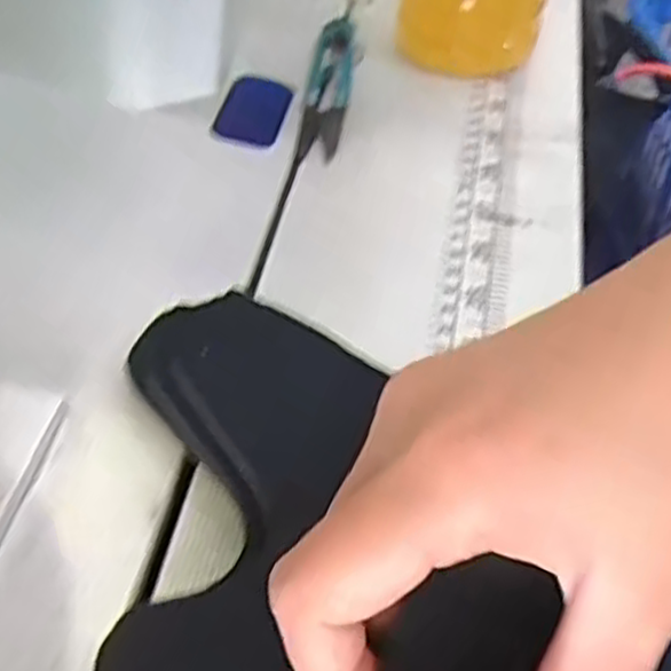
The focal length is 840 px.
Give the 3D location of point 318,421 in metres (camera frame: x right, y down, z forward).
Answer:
(-0.005, 0.024, 0.236)

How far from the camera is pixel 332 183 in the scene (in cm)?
35.0

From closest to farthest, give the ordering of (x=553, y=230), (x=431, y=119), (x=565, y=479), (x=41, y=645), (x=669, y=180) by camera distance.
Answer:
(x=565, y=479) → (x=41, y=645) → (x=553, y=230) → (x=431, y=119) → (x=669, y=180)

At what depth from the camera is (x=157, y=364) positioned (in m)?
0.252

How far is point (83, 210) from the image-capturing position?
13.02 inches

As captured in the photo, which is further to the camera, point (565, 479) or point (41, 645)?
point (41, 645)

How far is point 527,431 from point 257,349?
11.6cm

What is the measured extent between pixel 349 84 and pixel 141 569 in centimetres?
25.1

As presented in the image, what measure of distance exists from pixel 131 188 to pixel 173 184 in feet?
0.055

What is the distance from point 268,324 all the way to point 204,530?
64 millimetres

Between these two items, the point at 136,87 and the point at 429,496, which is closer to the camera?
the point at 429,496

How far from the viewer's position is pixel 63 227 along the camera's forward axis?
32.3cm

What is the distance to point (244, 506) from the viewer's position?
0.754 feet

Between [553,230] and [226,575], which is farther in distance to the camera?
[553,230]

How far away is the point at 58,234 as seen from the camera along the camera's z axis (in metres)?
0.320

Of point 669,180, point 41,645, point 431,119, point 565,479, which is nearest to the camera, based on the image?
point 565,479

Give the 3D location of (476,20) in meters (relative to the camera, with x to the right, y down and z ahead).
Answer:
(0.065, -0.145, 0.387)

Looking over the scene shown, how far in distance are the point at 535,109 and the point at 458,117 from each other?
37 millimetres

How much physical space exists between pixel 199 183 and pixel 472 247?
0.113 metres

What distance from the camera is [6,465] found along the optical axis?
237 millimetres

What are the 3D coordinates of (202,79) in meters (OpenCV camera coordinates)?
(-0.058, -0.111, 0.369)

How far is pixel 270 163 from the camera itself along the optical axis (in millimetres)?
353

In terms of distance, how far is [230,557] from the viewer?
22.5 cm
